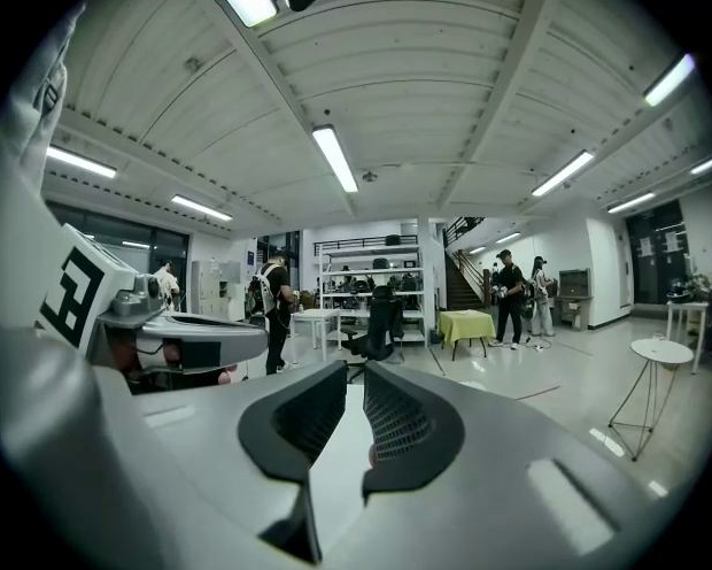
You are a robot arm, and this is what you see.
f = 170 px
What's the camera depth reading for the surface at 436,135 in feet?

Around 5.1 feet.

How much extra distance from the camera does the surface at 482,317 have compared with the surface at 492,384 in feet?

By about 2.1 feet.

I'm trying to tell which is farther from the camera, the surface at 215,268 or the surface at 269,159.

The surface at 215,268 is farther.

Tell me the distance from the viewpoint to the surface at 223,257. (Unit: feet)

Around 14.0 feet.

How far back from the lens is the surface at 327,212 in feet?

I'd estimate 12.5 feet.

